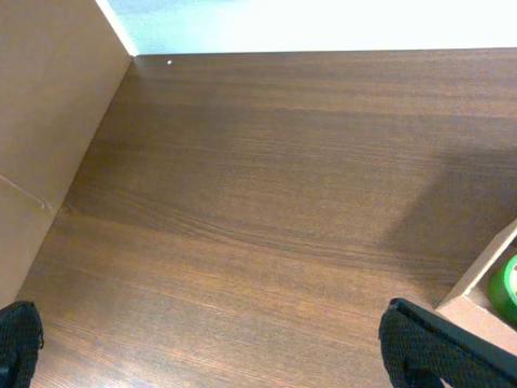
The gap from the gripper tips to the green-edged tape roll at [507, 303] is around 45cm.
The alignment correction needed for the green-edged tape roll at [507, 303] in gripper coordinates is 33cm right and 21cm down.
